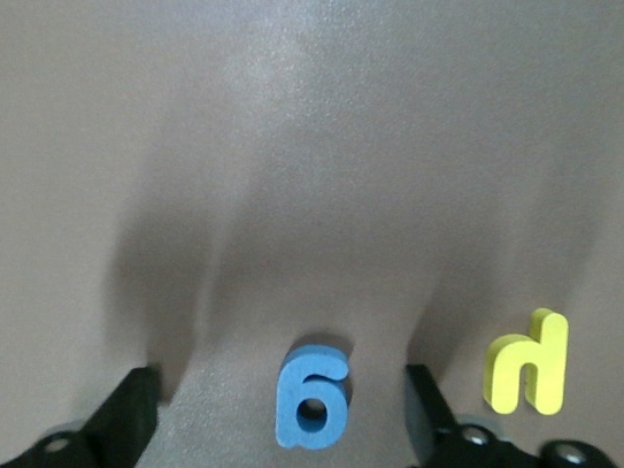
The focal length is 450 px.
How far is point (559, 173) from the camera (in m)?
0.143
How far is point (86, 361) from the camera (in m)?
0.149
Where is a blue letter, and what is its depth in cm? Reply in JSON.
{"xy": [313, 396], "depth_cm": 14.2}
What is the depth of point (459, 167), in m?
0.143
